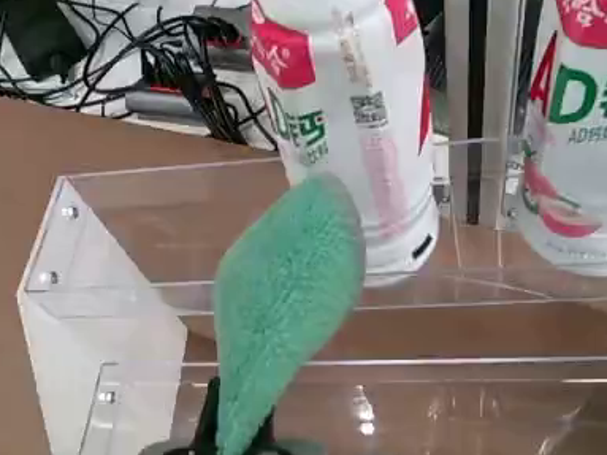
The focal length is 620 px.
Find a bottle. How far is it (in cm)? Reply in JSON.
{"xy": [338, 54], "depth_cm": 19.1}
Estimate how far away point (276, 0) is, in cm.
18.6
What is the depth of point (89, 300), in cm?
31.9
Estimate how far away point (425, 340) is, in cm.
47.3
